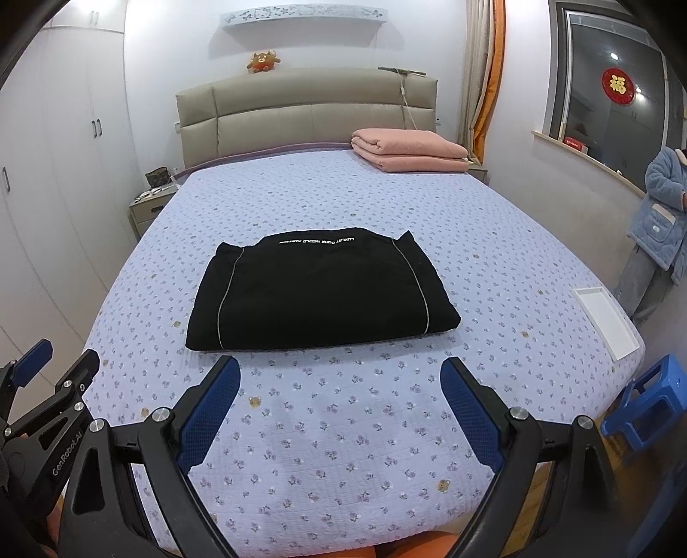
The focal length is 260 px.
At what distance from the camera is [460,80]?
1.611m

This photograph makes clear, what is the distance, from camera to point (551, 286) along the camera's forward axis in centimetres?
60.6

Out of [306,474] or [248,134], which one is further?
[248,134]

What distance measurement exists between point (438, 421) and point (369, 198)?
0.858 metres

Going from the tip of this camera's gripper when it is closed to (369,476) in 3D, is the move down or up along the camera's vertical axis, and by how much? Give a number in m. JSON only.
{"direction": "down", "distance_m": 0.232}

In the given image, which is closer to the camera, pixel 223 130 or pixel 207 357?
pixel 207 357

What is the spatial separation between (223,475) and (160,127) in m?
2.283

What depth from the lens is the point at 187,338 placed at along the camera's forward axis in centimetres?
41.9

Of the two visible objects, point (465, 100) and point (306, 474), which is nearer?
point (306, 474)

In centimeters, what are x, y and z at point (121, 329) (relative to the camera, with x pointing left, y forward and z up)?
(54.1, 47.1, -10.9)

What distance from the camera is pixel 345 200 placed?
0.985m

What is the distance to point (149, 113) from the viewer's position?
130.7 cm

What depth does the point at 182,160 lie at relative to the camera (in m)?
1.632

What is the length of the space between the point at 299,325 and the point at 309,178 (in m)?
0.963

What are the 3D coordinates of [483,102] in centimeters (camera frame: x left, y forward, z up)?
(-123.9, 159.0, 158.6)

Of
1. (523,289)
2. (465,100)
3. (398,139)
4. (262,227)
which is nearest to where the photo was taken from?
(523,289)

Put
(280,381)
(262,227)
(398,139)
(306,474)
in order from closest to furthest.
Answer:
(306,474), (280,381), (262,227), (398,139)

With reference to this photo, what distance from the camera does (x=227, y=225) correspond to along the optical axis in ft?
2.774

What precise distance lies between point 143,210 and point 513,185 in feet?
9.534

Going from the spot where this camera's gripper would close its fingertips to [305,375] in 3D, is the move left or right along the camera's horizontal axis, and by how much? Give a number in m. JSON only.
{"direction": "left", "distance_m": 0.062}

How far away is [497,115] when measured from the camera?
1.596 m

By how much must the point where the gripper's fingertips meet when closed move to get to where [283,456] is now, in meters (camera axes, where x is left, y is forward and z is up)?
(0.085, 0.187, -0.213)

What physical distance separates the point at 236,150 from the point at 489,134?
2115mm

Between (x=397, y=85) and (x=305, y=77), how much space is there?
2.183 feet

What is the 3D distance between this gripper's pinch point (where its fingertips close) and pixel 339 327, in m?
0.325

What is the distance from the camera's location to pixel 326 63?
1.418 metres

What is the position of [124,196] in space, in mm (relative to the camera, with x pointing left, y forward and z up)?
(1657, 1402, 685)
